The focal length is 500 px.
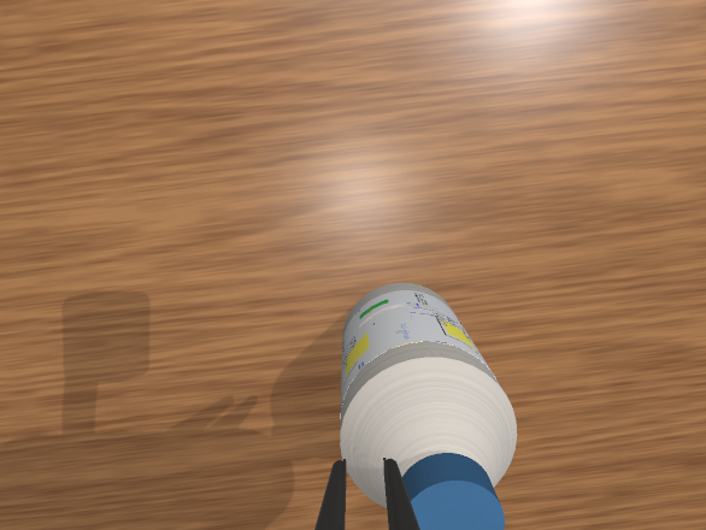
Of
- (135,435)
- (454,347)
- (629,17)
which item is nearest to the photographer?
(454,347)

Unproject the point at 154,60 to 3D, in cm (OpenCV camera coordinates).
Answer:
(-9.7, -10.0, 24.7)

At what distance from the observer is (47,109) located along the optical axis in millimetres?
252

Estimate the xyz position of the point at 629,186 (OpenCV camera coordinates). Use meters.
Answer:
(0.147, -0.042, 0.264)

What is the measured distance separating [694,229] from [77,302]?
1.107 feet

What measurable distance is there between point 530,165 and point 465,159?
0.035 m

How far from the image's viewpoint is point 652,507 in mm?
311

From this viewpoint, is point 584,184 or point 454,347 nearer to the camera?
point 454,347

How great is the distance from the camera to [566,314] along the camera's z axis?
28.0 cm

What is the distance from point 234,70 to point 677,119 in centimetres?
22.8

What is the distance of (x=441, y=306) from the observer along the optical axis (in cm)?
24.8

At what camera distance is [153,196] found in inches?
10.34

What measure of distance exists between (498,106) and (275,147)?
116 mm

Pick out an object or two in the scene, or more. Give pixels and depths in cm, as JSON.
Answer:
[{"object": "bottle", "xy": [425, 414], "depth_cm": 16.5}]

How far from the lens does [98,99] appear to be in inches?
9.89

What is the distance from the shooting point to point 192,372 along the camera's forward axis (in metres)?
0.286

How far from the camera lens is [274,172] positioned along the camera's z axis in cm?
26.0

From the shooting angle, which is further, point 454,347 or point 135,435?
point 135,435
